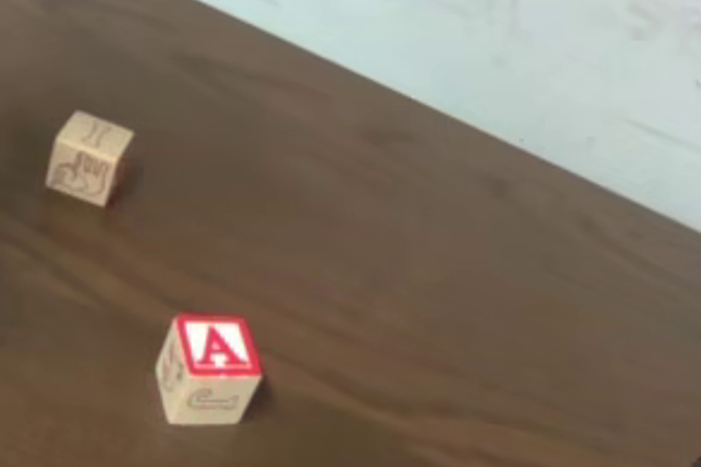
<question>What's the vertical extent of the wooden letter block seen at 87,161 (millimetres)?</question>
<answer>Its top is 32 millimeters up.</answer>
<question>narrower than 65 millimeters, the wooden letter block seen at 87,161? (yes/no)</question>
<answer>yes</answer>
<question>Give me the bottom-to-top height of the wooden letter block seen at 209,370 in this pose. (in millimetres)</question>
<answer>Its top is 30 millimeters up.</answer>
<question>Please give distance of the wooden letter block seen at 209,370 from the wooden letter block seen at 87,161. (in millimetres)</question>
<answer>Looks like 131 millimeters.</answer>
